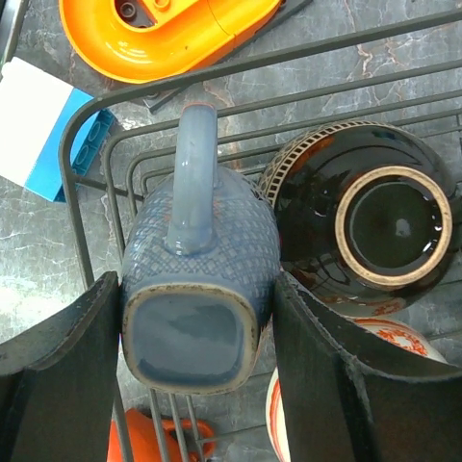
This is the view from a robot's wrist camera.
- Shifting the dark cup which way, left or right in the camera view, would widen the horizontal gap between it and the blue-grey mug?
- right
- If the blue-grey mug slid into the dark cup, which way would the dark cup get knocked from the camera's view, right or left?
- right
